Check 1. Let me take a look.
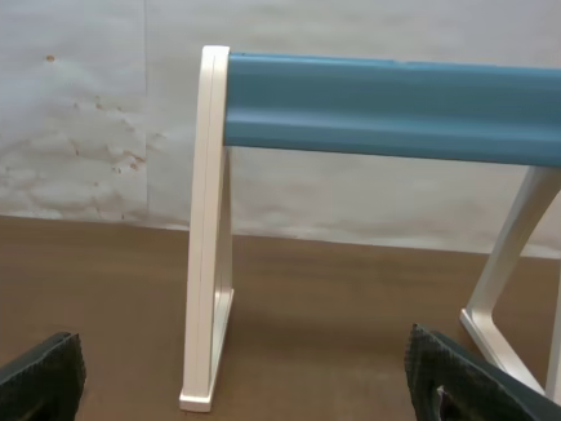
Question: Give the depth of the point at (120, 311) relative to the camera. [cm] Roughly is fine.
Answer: 46

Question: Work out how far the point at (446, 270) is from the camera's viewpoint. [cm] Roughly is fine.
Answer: 61

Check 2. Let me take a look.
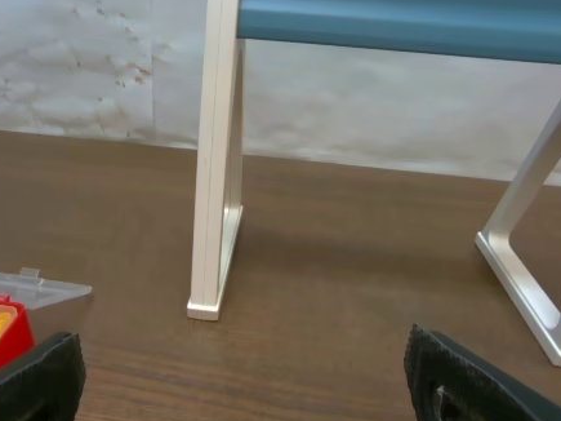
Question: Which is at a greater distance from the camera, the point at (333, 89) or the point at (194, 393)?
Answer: point at (333, 89)

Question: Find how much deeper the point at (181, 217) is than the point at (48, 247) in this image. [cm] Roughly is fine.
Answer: 7

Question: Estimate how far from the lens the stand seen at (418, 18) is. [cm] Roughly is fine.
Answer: 28

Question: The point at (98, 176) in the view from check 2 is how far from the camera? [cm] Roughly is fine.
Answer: 54

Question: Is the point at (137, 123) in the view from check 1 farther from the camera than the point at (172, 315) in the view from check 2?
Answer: yes

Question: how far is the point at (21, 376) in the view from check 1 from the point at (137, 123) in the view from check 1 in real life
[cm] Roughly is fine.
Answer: 59

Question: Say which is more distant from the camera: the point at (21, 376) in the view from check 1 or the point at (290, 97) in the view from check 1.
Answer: point at (290, 97) in the view from check 1

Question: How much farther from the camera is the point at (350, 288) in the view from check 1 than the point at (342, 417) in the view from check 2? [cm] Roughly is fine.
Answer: 26

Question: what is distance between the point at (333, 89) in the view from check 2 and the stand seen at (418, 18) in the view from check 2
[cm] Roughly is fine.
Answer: 32

